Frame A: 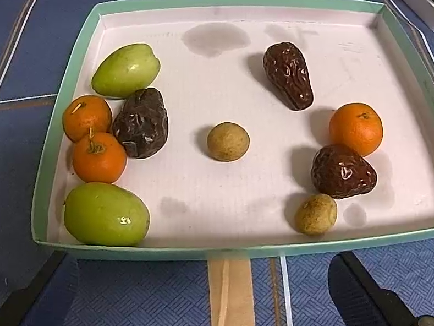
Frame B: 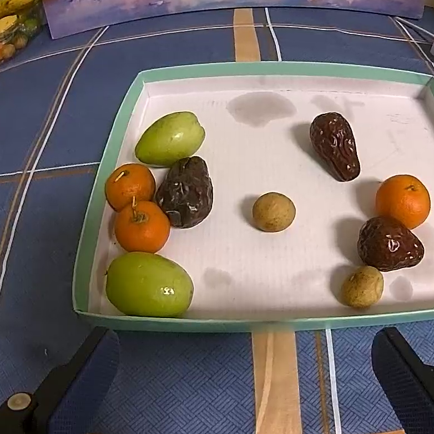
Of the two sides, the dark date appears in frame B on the right.
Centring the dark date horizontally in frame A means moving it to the left.
